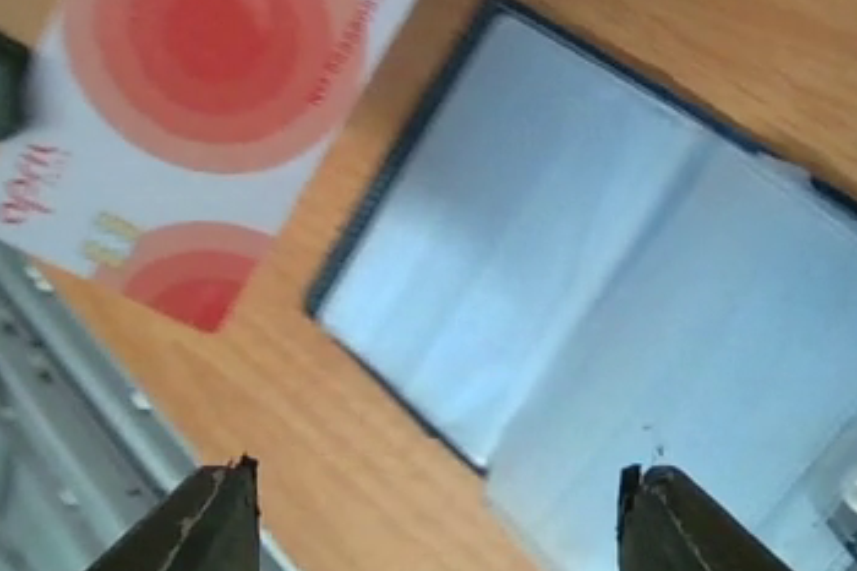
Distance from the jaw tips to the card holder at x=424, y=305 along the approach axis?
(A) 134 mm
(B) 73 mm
(A) 134 mm
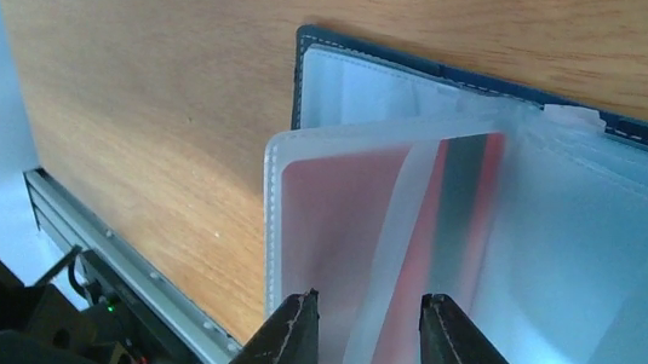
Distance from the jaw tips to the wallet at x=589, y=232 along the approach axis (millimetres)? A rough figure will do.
8 mm.
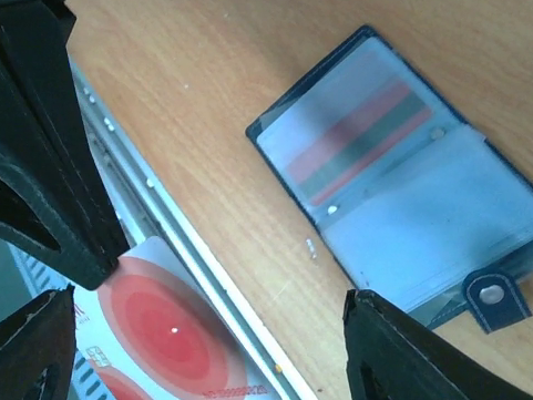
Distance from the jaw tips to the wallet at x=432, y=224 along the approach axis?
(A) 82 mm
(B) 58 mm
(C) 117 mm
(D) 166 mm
(C) 117 mm
